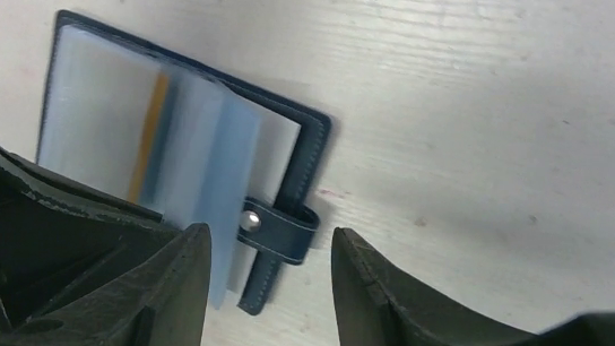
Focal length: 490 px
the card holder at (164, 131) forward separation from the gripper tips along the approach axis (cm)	8.8
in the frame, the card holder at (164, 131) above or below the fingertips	above
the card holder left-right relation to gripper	left
